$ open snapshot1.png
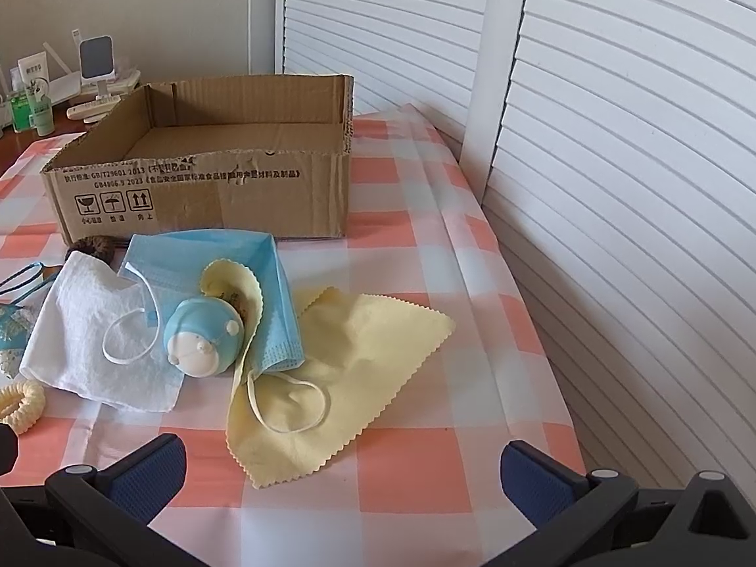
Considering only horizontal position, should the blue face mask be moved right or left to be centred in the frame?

right

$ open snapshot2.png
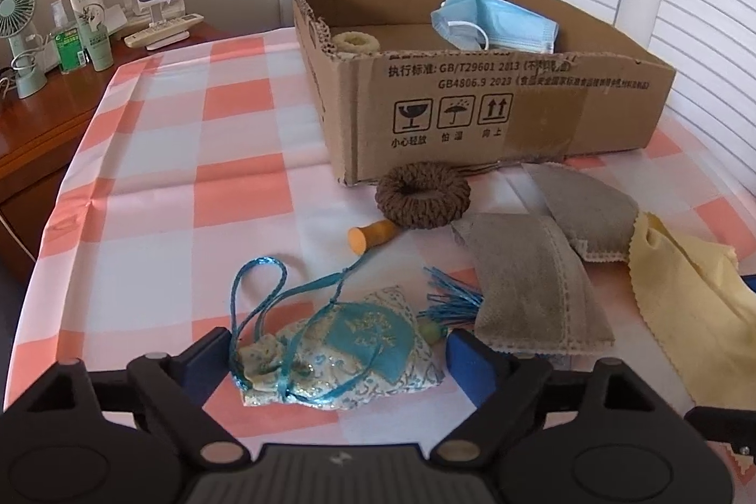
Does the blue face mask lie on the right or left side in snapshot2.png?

right

